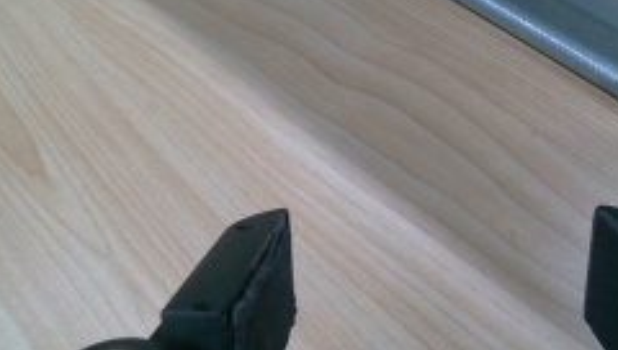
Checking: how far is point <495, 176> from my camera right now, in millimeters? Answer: 194 millimeters.
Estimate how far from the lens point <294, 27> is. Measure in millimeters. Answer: 247 millimeters.
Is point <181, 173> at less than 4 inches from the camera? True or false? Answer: False.
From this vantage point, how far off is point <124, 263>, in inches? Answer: 8.4 inches.
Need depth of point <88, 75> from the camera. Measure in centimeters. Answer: 26.0 centimeters.
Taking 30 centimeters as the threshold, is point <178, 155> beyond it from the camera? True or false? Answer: False.
